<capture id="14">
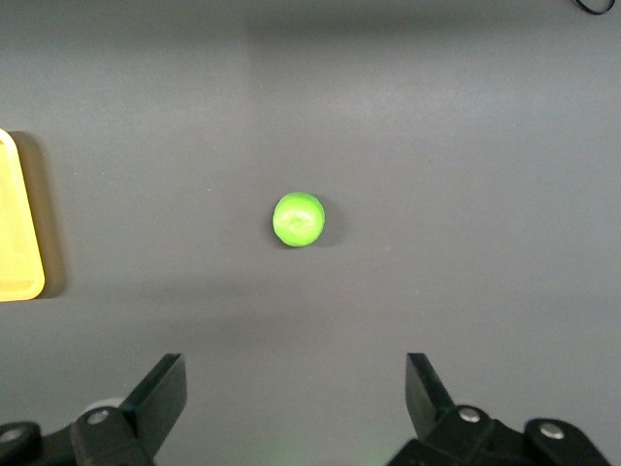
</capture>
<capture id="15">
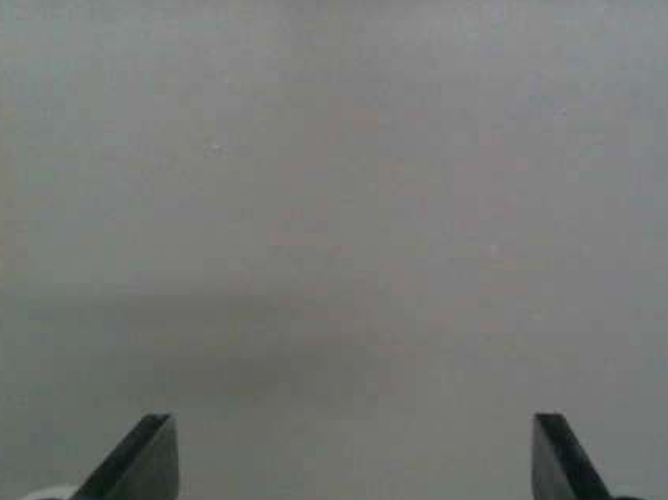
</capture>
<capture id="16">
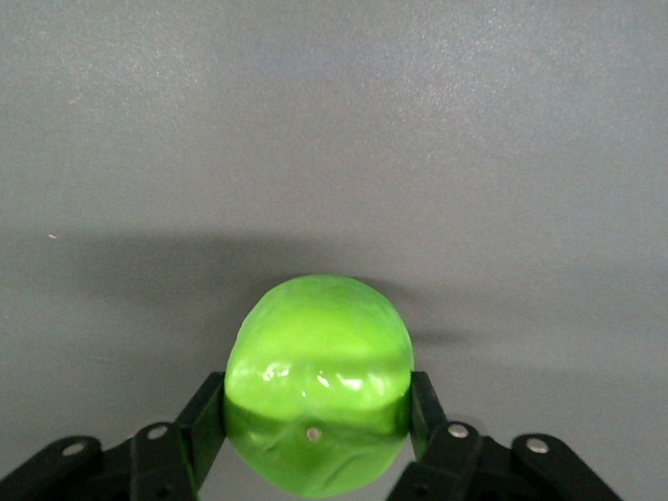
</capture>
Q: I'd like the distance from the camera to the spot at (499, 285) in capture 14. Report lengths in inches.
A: 23.8
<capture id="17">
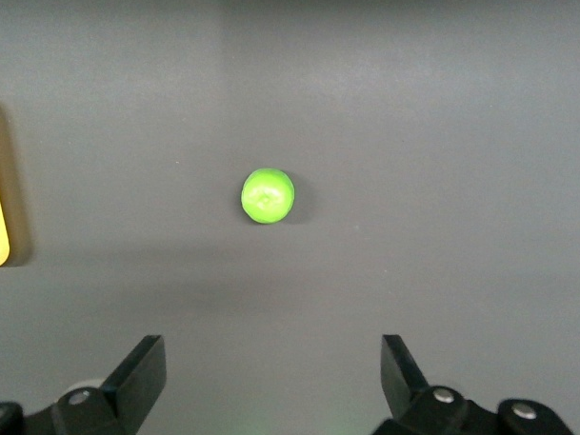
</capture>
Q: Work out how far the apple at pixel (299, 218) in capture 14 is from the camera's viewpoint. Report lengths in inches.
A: 20.5
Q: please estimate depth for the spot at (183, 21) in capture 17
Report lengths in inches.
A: 20.3
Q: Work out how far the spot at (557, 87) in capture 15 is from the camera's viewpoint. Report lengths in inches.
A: 21.9
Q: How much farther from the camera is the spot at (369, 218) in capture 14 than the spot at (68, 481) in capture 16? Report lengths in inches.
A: 19.4
